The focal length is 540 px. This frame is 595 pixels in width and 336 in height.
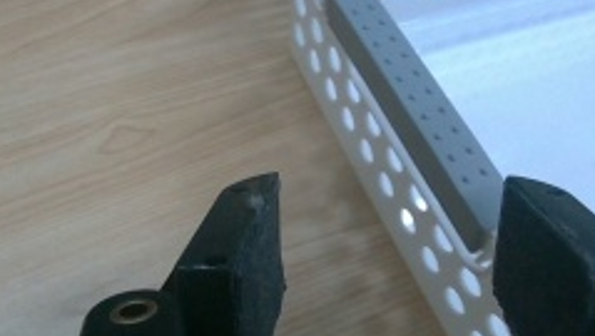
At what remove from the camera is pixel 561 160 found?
217 mm

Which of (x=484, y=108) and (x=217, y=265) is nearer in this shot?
(x=217, y=265)

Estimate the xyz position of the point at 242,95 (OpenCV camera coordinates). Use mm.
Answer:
(-22, -30, 228)

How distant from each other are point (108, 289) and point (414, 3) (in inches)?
6.78

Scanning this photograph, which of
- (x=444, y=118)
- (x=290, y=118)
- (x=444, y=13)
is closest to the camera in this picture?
(x=444, y=118)

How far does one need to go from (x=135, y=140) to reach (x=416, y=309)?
122mm

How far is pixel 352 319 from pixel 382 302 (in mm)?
12

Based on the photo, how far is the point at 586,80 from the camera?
0.24 m

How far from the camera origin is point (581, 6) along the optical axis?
0.27m

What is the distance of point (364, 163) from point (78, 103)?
0.12 m

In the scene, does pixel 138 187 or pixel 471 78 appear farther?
pixel 471 78

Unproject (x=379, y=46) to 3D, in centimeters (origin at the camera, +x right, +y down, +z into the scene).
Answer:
(2.2, -3.3, 14.6)

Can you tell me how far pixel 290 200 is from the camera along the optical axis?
0.20 meters

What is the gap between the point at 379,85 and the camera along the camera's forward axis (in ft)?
0.46

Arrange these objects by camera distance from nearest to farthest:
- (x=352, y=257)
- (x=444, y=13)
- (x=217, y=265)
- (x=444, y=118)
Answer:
(x=217, y=265)
(x=444, y=118)
(x=352, y=257)
(x=444, y=13)

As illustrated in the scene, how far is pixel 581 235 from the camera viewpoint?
0.247ft

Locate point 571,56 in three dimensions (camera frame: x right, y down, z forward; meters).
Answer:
(0.131, -0.054, 0.251)

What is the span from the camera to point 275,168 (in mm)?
209

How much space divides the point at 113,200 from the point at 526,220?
15.1 cm

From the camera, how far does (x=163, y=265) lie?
184mm

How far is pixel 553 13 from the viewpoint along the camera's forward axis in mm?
265

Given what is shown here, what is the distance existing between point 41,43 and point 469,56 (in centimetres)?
18.5
